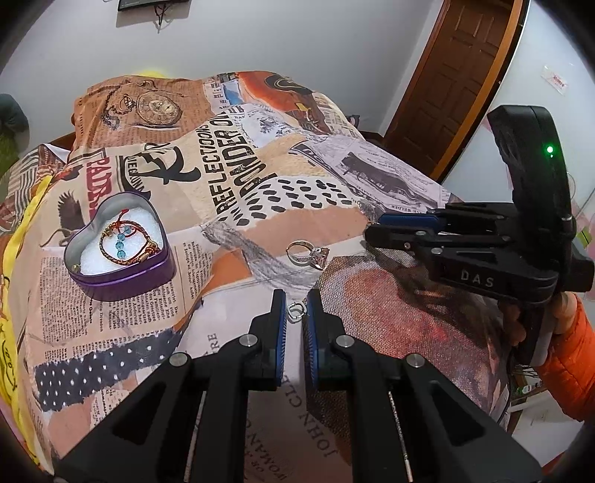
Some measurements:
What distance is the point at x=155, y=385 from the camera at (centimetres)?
5.0 cm.
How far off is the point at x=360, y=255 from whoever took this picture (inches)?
7.0 in.
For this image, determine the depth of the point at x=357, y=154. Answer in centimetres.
36.6 cm.
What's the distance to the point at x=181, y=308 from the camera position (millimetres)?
151 mm.
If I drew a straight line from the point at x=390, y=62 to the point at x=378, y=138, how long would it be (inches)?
33.0 in.
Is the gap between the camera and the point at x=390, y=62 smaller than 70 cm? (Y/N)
N.
